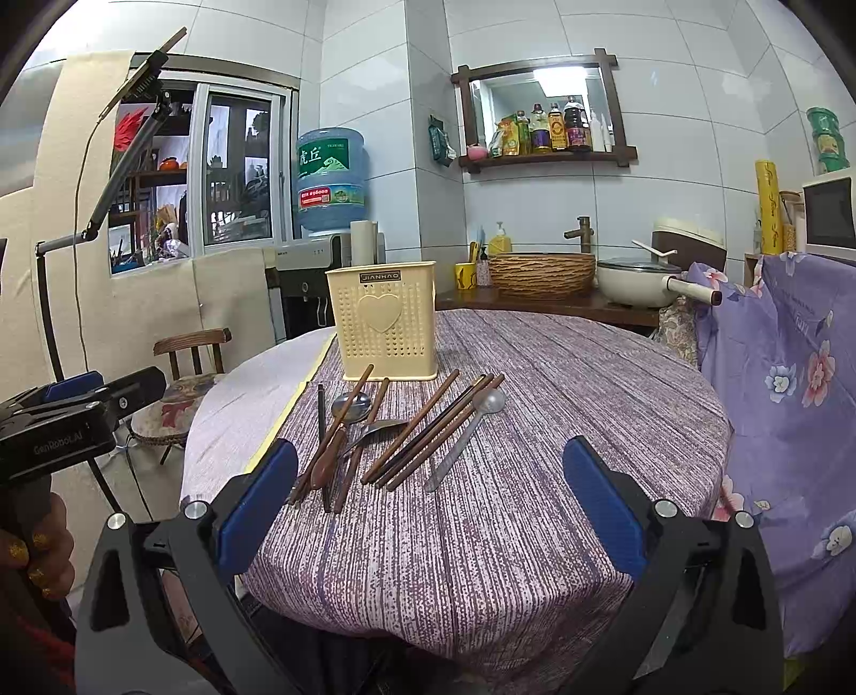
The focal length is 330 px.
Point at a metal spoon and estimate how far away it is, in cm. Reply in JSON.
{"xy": [351, 403], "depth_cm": 34.4}
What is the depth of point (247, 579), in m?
0.16
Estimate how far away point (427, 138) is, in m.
1.09
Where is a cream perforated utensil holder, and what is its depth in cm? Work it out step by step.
Position in the image: (383, 323)
Edge pixels: (335, 324), (435, 321)
Apparent span = √((435 - 335)² + (324 - 321)²) = 100 px
Actual span ≈ 13.3 cm
Distance from the camera = focal length · actual span / apparent span = 330 · 13.3 / 100 = 43.9 cm
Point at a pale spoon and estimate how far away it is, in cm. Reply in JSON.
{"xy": [471, 430], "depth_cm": 31.1}
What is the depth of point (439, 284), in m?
1.27
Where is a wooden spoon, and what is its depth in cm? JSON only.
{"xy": [326, 465], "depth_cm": 23.7}
